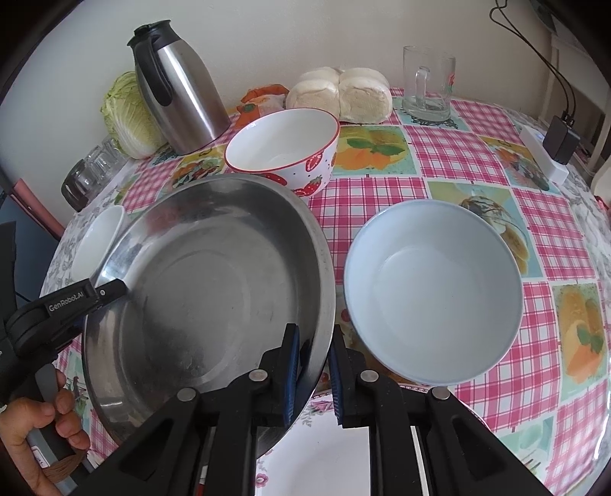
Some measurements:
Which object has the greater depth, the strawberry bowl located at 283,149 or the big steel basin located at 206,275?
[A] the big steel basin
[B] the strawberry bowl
B
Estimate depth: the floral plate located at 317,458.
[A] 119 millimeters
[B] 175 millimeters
A
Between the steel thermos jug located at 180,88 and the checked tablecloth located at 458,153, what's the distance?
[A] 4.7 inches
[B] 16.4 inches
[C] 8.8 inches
B
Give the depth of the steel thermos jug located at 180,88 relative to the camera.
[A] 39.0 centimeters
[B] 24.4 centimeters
B
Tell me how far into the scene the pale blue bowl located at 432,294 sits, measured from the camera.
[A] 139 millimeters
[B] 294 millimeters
A
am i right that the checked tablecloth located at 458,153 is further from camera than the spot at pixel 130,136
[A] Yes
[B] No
B
